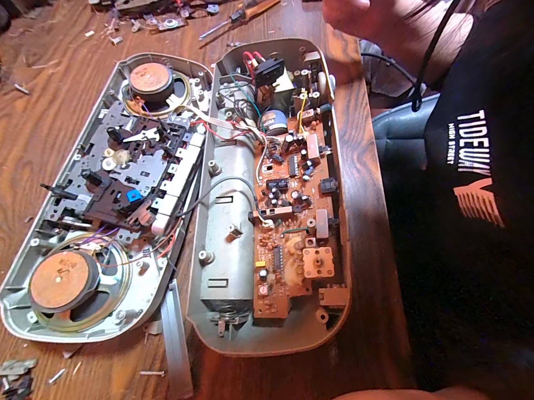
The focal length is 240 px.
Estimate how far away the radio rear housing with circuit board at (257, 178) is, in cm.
22.3
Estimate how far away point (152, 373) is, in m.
0.189
